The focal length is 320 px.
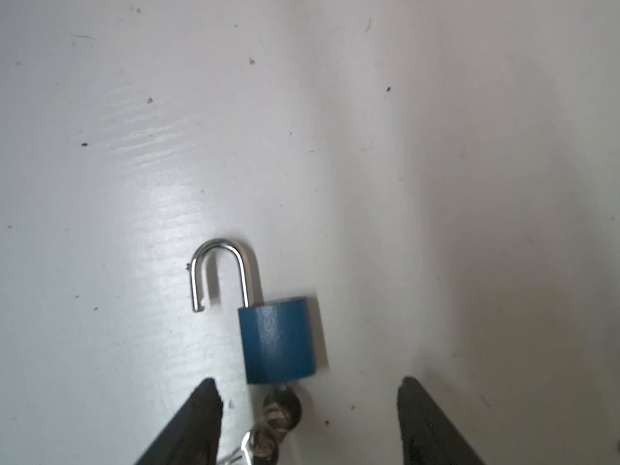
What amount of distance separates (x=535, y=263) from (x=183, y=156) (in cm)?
14.2

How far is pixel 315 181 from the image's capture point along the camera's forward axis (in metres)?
0.125

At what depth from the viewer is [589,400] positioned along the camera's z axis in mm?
118

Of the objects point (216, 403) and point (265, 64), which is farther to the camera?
point (265, 64)

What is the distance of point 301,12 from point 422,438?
14.6 cm

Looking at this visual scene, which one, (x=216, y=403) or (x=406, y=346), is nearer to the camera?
(x=216, y=403)

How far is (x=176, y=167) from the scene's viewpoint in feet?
0.414

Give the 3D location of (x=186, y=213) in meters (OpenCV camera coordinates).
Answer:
(-0.048, -0.007, 0.125)

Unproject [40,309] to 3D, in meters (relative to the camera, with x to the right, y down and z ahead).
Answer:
(-0.102, 0.027, 0.123)

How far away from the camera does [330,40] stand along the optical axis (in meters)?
0.129

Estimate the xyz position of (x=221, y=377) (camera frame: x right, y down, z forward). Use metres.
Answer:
(-0.033, 0.050, 0.120)

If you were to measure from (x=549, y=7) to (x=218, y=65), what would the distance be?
0.141 metres

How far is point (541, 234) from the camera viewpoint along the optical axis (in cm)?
12.2

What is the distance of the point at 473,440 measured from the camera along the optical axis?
0.117m

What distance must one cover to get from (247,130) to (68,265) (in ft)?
0.279

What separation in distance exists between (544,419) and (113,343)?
0.522 feet

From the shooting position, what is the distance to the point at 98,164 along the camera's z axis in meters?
0.127

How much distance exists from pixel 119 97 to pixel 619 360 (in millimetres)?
215

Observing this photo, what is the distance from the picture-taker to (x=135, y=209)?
0.125 meters

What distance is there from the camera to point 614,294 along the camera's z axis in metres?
0.121

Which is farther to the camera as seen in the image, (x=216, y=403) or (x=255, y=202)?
(x=255, y=202)
